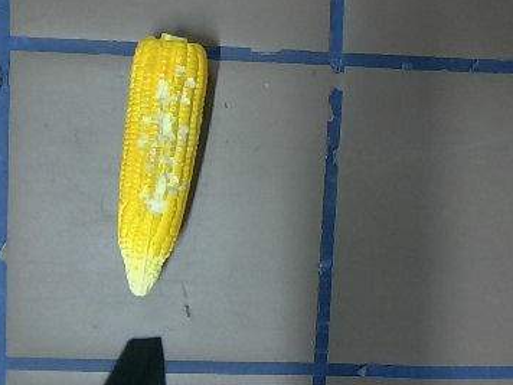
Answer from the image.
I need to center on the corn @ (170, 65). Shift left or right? The answer is left.
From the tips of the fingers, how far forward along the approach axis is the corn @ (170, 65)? 29.1 centimeters in the pointing direction.
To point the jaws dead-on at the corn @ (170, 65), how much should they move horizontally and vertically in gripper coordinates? It's 10.6 centimeters to the left and 5.7 centimeters up in the gripper's frame.
